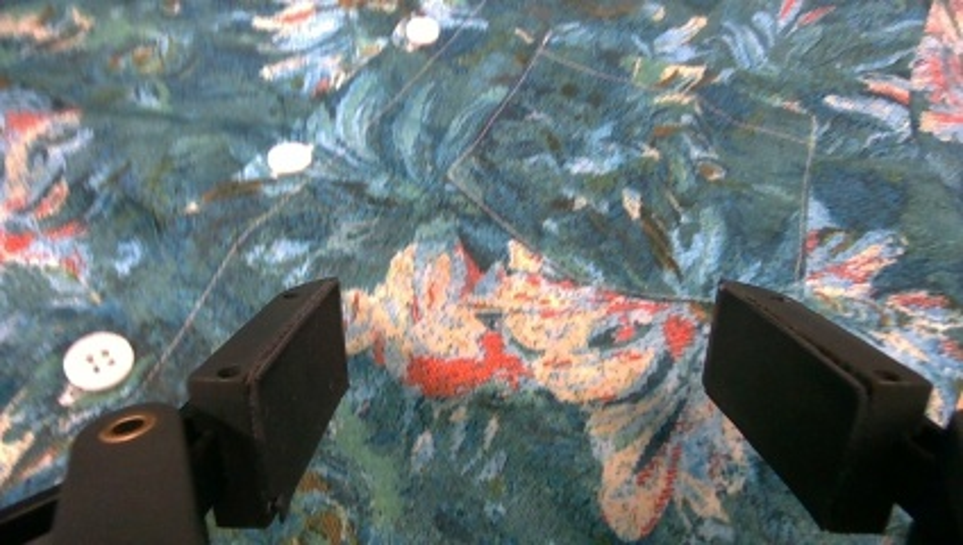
### How wide must the gripper open to fit around the white button?
17 mm.

